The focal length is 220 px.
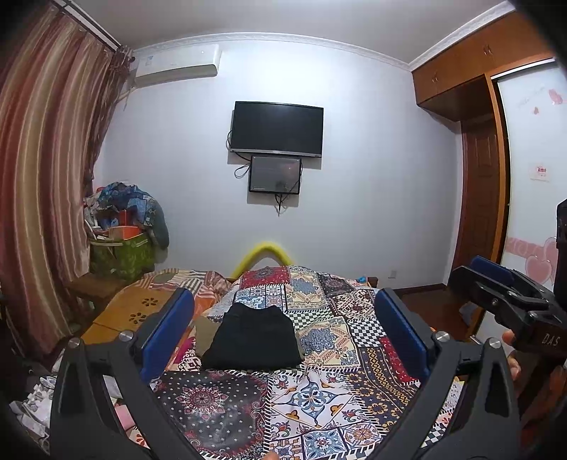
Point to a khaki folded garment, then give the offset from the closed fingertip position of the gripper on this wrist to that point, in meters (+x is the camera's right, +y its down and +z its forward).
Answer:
[203, 332], offset (-0.246, 0.278, 0.442)

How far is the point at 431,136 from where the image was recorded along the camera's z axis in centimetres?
175.9

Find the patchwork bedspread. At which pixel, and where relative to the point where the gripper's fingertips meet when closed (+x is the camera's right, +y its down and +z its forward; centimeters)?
[318,399], offset (7.1, 32.0, 21.5)

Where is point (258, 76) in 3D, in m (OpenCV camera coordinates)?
(-0.228, -1.306, 1.530)

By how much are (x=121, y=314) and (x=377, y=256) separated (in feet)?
6.493

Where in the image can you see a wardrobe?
(489, 148)

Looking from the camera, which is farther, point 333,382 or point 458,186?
point 458,186

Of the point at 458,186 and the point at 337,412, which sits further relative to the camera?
the point at 458,186

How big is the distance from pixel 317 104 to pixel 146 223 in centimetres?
170.2

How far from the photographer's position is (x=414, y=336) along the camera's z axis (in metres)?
0.094

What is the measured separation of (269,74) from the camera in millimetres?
1533

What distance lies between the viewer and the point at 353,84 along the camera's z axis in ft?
5.276

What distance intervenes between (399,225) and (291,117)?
1.382m

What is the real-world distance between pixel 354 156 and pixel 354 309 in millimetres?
1376

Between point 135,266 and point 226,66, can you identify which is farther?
point 226,66

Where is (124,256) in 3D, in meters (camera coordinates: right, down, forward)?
(-1.144, 0.199, 1.241)

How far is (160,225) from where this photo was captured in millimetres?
1560

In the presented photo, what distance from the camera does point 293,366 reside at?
0.489m

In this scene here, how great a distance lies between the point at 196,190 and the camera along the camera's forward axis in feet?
5.419

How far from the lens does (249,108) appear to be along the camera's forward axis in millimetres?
1516
